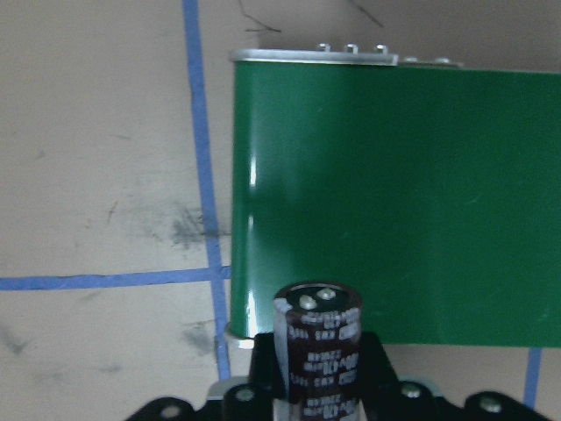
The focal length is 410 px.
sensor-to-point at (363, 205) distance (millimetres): 215
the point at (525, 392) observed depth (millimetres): 323
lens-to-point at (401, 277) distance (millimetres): 223
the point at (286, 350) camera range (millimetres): 134
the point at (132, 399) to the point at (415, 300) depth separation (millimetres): 104
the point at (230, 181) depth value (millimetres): 285
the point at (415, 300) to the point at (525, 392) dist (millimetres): 183
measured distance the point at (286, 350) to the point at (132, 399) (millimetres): 255
